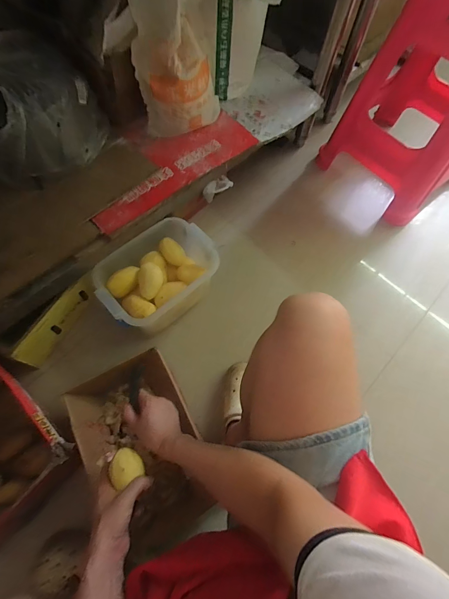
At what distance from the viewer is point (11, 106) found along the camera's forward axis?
0.544 m

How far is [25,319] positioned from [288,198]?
0.864 metres

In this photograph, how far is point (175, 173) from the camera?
750 millimetres

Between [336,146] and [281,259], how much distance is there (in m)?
0.428

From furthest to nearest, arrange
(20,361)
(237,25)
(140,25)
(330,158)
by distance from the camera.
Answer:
1. (330,158)
2. (237,25)
3. (20,361)
4. (140,25)

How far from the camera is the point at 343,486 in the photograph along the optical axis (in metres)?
0.371

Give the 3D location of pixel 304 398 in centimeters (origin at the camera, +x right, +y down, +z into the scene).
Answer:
(10.5, 13.0, 40.7)

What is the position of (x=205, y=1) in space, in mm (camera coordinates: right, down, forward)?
(-40, -638, 645)

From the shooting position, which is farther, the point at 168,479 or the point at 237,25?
the point at 237,25

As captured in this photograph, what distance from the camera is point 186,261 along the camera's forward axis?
30.14 inches

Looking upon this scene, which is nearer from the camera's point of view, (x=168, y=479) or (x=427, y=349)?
(x=168, y=479)

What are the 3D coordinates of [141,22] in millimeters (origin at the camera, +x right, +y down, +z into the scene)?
(-164, -546, 593)

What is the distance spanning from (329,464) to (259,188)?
891 mm

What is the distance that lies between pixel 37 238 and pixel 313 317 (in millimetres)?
611

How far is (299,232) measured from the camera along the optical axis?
98.3cm

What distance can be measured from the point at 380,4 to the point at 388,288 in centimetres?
136.6

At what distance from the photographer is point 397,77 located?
97.7 cm

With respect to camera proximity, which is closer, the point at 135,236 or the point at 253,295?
the point at 135,236

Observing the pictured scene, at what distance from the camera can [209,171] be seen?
765 millimetres

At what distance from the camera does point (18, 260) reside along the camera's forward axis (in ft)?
2.120

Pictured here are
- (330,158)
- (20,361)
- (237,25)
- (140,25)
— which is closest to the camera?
(140,25)

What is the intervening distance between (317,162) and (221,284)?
23.83 inches

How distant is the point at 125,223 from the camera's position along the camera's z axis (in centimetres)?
67.7
